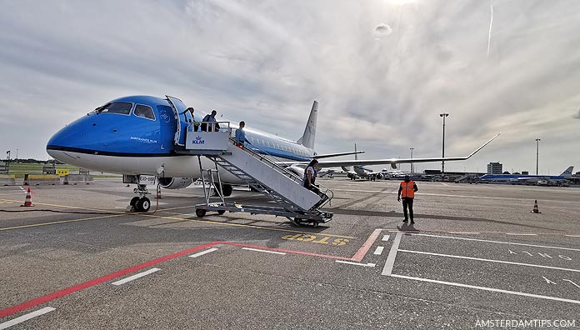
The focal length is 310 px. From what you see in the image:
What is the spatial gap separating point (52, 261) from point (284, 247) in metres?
4.33

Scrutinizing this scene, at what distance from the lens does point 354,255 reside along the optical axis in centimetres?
628

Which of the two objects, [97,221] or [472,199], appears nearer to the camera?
[97,221]

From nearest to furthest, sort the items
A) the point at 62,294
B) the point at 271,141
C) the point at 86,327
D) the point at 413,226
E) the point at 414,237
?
the point at 86,327
the point at 62,294
the point at 414,237
the point at 413,226
the point at 271,141

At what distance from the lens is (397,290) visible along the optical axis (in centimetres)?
442

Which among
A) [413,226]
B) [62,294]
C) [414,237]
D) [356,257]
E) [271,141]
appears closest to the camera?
[62,294]

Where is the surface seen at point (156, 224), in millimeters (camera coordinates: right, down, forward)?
(-4064, 1811, 9328)

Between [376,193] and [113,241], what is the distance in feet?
77.2

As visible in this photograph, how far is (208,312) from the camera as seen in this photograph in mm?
3545

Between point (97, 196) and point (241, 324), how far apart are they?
59.5ft

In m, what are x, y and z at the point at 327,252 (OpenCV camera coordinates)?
(0.79, 1.85, 6.50)

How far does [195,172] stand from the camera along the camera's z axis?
13.0 m

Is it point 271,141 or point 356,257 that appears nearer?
point 356,257

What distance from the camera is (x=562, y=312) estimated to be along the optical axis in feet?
12.4

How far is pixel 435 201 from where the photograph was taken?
2120 cm

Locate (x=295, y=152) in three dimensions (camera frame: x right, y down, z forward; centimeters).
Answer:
(43, -97, 2455)

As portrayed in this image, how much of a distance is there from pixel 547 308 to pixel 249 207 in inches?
325

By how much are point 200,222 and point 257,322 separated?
7.00 m

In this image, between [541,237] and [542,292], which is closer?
[542,292]

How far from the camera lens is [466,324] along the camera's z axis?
11.2ft

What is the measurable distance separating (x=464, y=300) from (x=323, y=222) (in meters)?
5.71

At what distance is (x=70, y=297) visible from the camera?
3.90 metres

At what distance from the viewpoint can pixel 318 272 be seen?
5.16 metres
